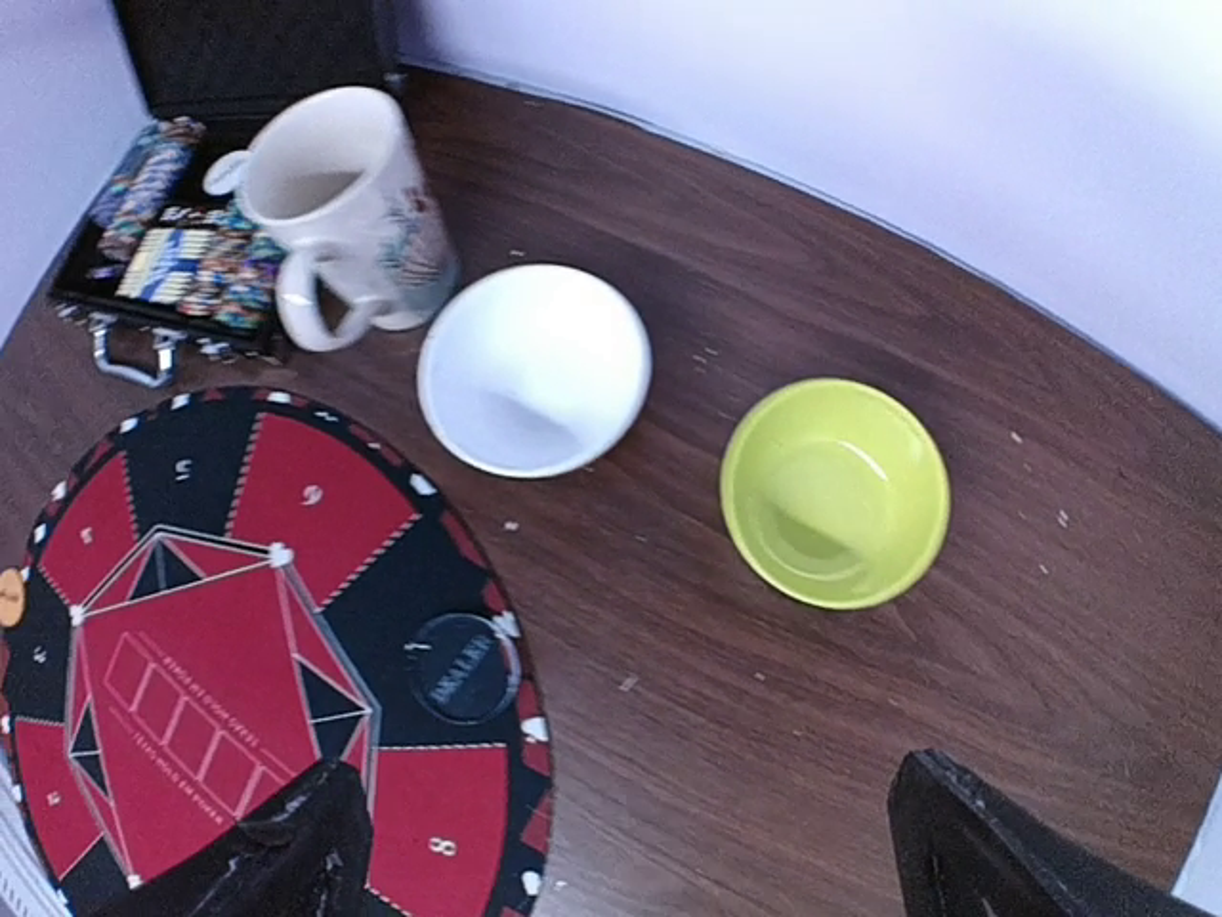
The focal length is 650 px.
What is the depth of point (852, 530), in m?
0.33
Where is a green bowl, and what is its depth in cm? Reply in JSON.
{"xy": [833, 476], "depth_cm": 34.0}
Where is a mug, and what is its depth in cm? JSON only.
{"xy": [302, 172], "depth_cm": 31.4}
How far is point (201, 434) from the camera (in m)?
0.39
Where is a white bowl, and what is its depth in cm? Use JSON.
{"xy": [537, 363], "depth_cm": 37.0}
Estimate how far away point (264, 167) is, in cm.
29.2
